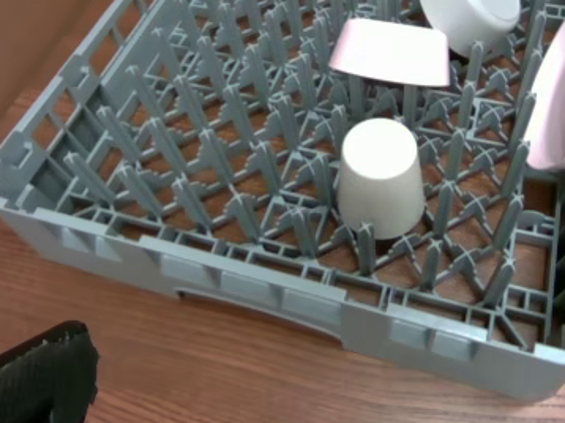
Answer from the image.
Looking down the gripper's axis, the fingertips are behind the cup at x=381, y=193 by 27.2 centimetres.
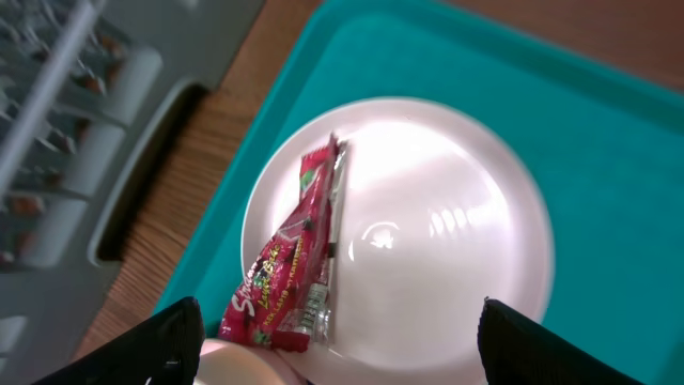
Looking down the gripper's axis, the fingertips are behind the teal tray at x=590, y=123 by 14.1 centimetres.
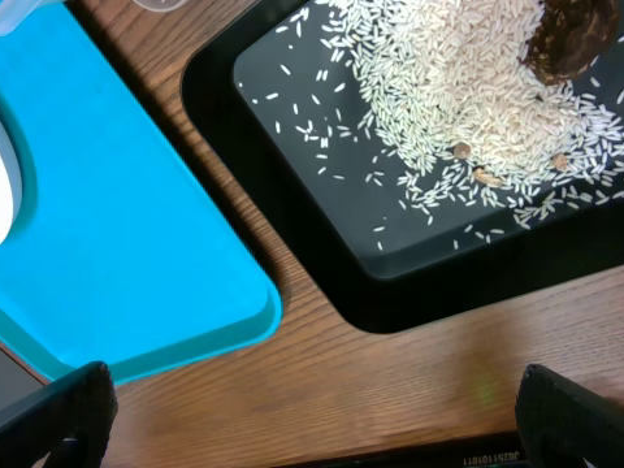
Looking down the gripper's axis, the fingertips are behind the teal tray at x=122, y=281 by 22.0 centimetres.
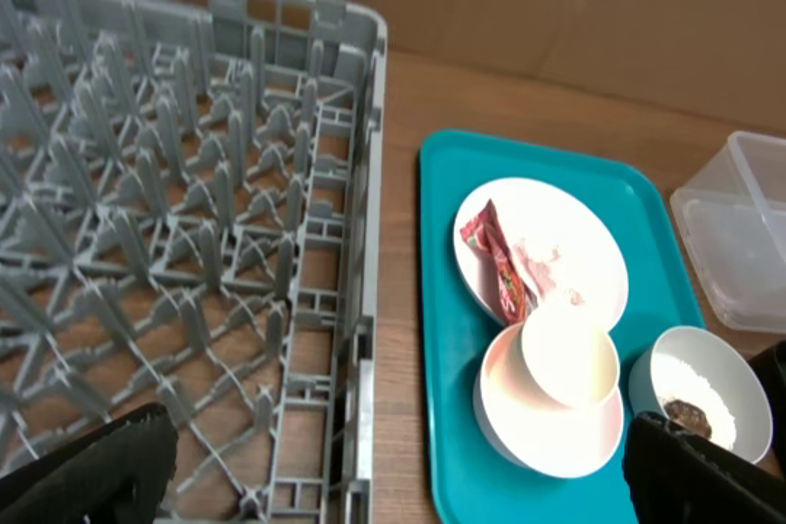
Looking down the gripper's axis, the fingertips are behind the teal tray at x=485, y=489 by 17.6 centimetres.
